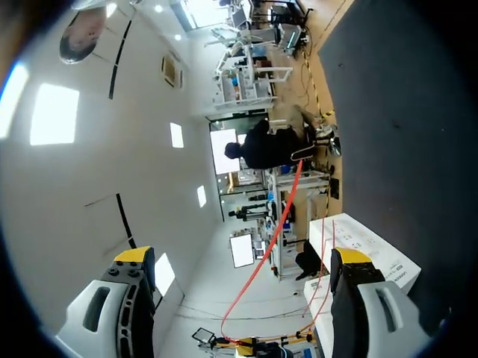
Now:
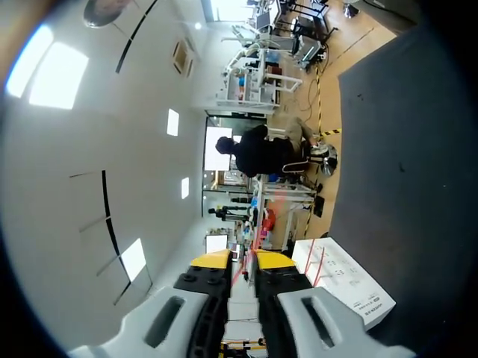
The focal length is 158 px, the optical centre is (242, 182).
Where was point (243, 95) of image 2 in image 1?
[239, 95]
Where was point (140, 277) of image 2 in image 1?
[171, 291]
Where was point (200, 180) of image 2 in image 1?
[215, 185]
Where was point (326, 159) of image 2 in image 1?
[332, 139]
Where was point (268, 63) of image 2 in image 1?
[256, 58]
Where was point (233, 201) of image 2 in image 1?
[251, 199]
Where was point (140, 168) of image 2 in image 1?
[154, 185]
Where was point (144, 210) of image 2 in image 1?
[165, 225]
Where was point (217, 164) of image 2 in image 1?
[227, 166]
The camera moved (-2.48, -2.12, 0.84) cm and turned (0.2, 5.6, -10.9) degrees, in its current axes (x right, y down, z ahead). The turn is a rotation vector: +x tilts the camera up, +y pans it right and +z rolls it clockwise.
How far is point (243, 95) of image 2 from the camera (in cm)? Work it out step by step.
In image 1: (239, 95)
Lens distortion: too large to triangulate
Estimated depth: about 383.0 cm
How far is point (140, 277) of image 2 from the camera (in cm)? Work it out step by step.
In image 1: (171, 291)
Lens distortion: too large to triangulate
Estimated depth: about 202.7 cm
